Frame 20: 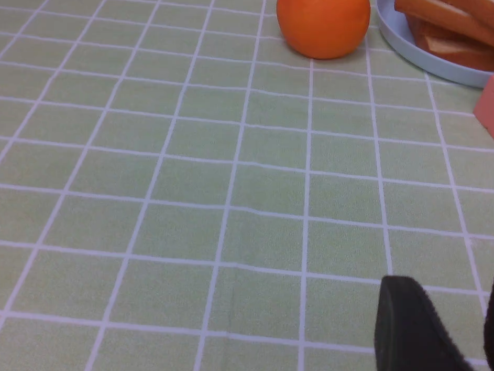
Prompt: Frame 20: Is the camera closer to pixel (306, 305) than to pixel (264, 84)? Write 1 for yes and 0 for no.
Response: 1

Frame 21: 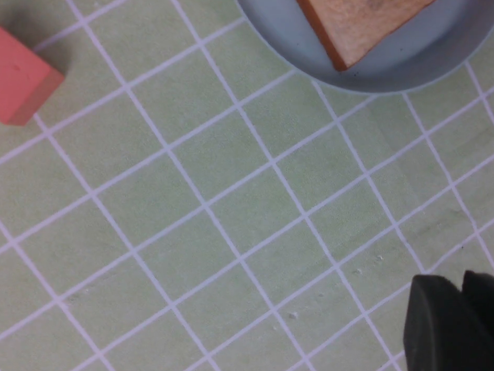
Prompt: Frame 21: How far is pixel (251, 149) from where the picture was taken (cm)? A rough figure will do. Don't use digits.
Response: twenty-eight centimetres

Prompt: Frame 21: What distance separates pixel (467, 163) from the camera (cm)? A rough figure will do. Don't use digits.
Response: thirty-one centimetres

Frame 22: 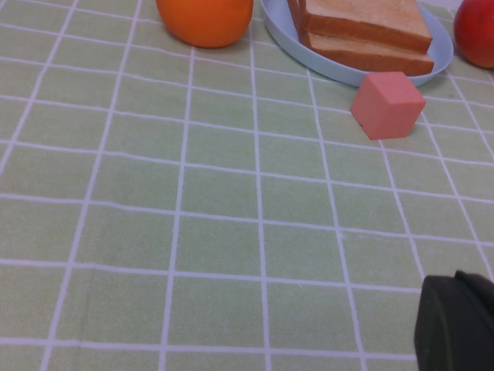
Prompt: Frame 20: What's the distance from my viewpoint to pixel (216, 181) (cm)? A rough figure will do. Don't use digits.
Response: thirty centimetres

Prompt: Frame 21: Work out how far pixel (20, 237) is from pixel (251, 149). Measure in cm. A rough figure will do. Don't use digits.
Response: fourteen centimetres

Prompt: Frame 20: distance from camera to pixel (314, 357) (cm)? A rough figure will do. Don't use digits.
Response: twenty-two centimetres

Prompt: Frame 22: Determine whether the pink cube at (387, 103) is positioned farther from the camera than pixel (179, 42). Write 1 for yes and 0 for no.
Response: 0

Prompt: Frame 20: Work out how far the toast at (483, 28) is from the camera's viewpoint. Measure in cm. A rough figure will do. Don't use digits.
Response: thirty-six centimetres

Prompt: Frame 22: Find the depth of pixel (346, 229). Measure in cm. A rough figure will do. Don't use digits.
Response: twenty-nine centimetres

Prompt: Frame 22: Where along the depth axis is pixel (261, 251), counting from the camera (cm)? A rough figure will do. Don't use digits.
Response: twenty-six centimetres

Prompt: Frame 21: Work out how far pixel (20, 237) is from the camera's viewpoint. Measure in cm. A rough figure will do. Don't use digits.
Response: twenty-six centimetres

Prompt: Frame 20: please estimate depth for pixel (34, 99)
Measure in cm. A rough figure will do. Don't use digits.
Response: thirty-four centimetres

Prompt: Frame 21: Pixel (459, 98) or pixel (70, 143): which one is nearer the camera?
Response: pixel (70, 143)

